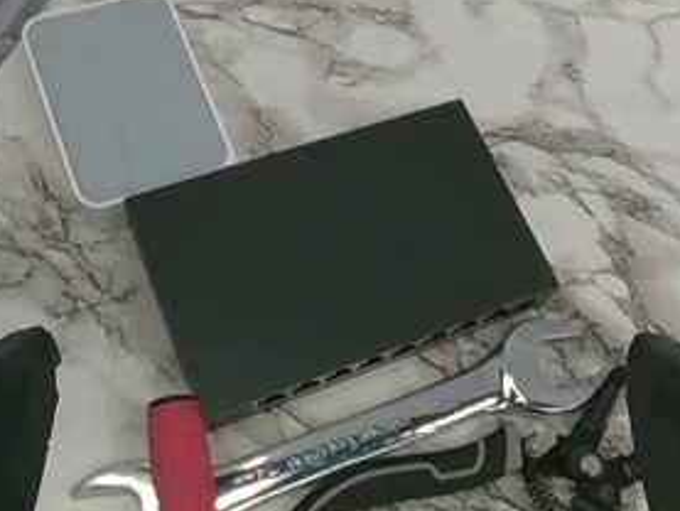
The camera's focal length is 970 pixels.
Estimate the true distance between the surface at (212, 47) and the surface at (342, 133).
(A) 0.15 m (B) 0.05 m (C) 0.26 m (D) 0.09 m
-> D
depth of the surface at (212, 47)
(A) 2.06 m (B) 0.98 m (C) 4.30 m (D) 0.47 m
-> D
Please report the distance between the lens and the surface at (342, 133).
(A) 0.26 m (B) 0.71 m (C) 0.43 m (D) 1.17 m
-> C
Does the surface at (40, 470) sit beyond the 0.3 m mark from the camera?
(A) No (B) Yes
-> A
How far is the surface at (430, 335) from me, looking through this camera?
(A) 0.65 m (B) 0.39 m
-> B
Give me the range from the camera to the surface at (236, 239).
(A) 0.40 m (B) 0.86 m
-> A
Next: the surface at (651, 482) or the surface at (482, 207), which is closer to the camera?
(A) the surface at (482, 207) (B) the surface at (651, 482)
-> B
